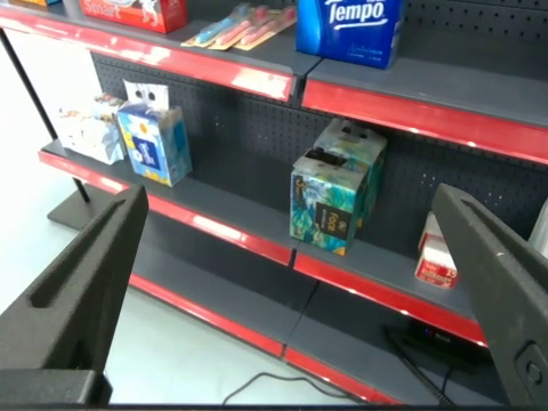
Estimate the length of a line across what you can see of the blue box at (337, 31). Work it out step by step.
Physical span ≈ 15.2 cm
Endpoints: (297, 29), (397, 34)
Span in the image = √((397 - 297)² + (34 - 29)²) = 100 px
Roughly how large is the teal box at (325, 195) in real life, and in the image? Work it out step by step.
Physical span ≈ 19.2 cm
Endpoints: (313, 243), (335, 156)
Span in the image = √((335 - 313)² + (243 - 156)²) = 90 px
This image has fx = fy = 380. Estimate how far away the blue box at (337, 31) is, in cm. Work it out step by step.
Depth = focal length · physical span / span in the image = 380 · 15.2 / 100 = 57.8 cm
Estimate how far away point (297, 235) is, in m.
0.818
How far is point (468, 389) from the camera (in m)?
0.927
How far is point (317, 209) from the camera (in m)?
0.739
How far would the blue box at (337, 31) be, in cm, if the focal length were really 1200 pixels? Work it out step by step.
Depth = focal length · physical span / span in the image = 1200 · 15.2 / 100 = 182.4 cm
